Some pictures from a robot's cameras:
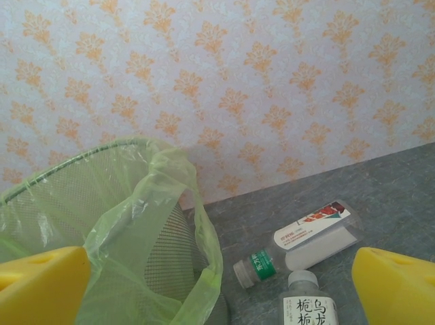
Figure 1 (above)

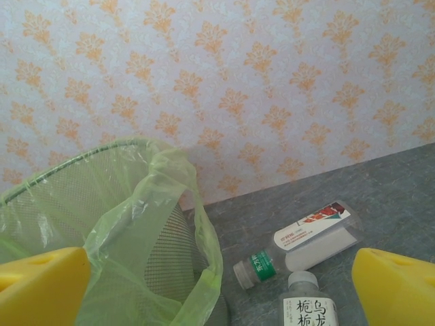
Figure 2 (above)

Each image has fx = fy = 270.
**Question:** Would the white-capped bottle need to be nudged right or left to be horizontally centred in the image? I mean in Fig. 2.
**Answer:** Left.

